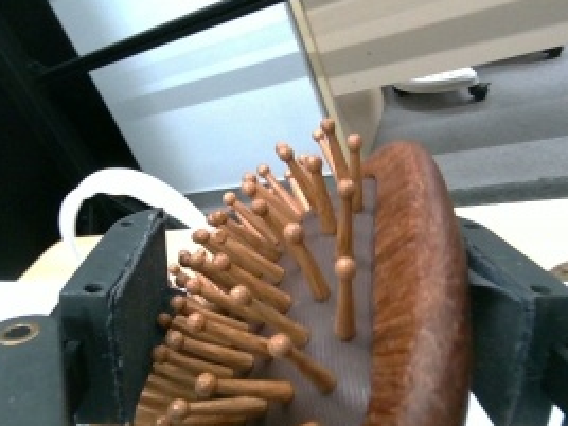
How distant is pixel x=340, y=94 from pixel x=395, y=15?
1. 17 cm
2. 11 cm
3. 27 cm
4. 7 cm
3
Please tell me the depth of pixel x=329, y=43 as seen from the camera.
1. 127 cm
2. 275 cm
1
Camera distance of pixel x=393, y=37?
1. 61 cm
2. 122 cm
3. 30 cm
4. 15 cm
2
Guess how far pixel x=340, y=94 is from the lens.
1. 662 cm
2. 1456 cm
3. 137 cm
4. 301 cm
3
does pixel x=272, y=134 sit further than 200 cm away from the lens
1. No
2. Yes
1
